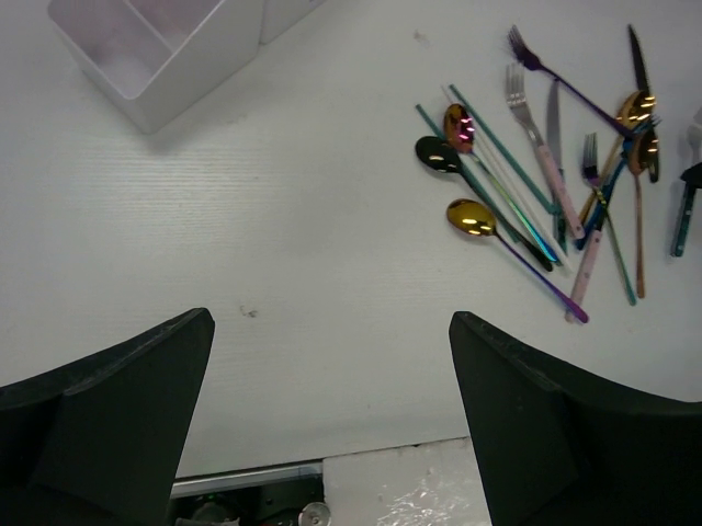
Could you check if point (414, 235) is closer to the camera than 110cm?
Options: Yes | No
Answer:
Yes
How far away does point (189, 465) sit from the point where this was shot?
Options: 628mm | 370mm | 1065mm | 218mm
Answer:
370mm
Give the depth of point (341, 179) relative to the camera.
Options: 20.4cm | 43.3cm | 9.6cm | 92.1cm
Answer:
43.3cm
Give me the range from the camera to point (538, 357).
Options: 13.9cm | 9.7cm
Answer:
9.7cm
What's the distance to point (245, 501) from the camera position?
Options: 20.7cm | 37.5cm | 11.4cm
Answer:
37.5cm
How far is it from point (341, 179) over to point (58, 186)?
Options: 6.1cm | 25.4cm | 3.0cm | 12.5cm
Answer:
25.4cm
